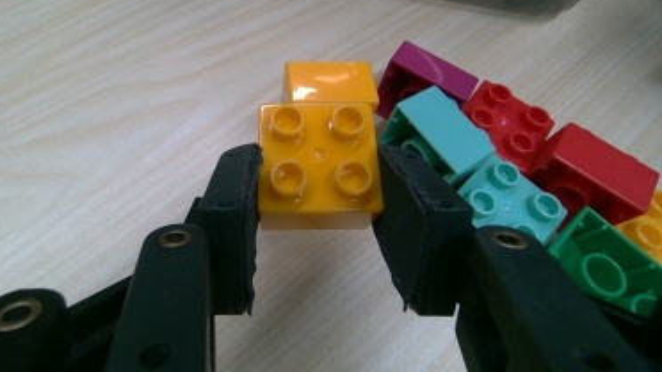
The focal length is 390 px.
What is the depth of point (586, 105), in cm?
18.4
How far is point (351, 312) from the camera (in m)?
0.130
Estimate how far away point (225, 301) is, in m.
0.077
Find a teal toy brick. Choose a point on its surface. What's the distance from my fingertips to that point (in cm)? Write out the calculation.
Where the fingertips would meet: pixel (317, 184), depth ≈ 11.4 cm
Teal toy brick: pixel (429, 127), depth ≈ 13.1 cm
Ahead = object depth - fingertip depth = 13.1 - 11.4 = 1.7 cm
Right of the fingertips ≈ 4.0 cm
Down from the fingertips ≈ -1.8 cm
Total distance = √(ahead² + right² + down²) = √(1.7² + 4.0² + (-1.8)²) = 4.7 cm
